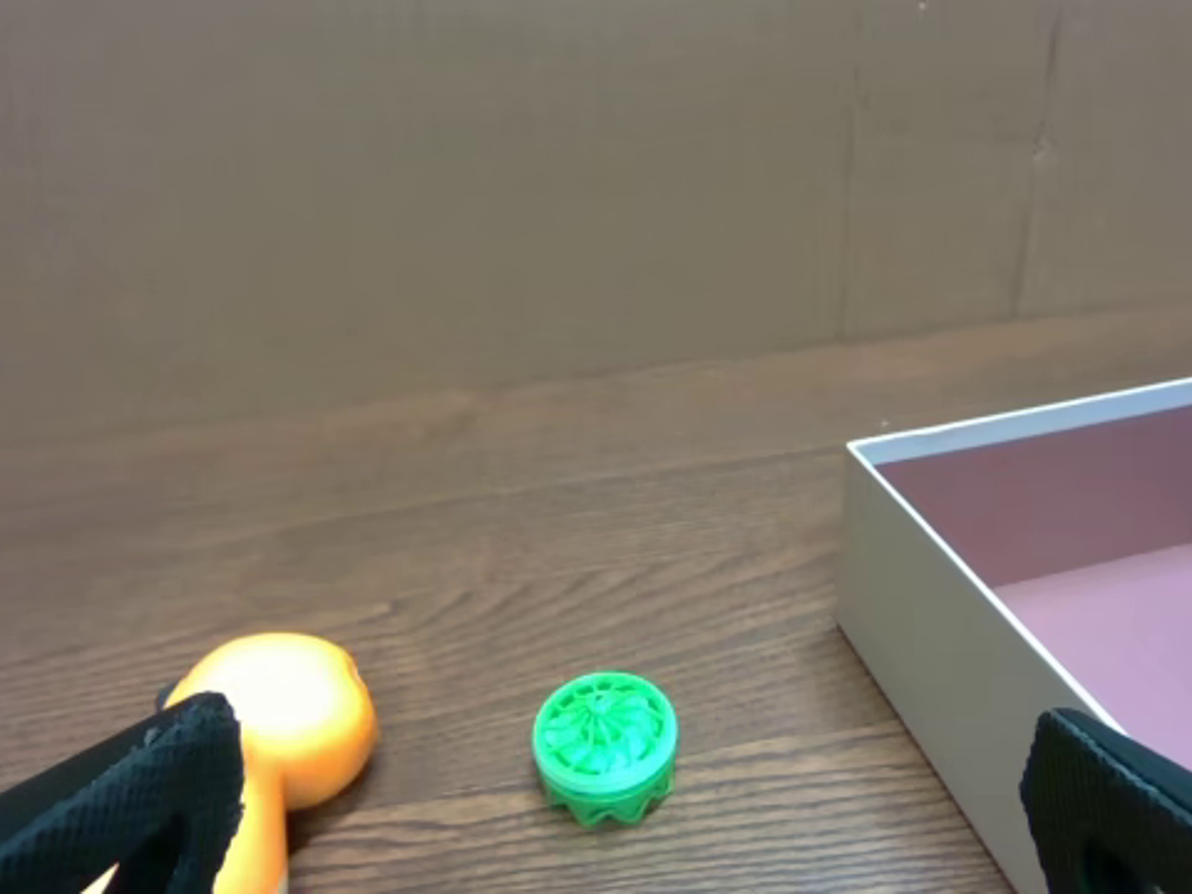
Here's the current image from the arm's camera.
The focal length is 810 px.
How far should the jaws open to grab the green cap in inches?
1.9 inches.
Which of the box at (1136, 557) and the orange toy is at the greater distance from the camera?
The box.
